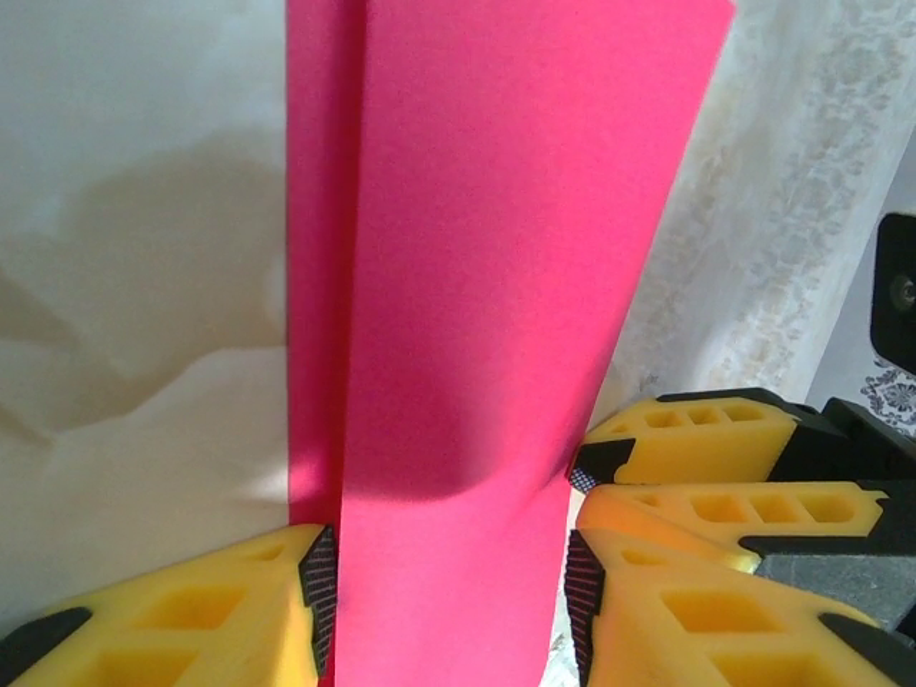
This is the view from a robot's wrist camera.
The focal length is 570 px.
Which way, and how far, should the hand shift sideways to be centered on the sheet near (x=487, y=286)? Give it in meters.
Right: 0.006 m
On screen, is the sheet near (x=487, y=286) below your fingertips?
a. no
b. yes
a. no
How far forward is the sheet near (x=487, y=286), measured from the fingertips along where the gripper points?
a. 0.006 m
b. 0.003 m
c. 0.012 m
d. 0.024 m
d. 0.024 m
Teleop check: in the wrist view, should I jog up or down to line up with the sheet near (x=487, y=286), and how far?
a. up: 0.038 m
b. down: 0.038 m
a. up: 0.038 m
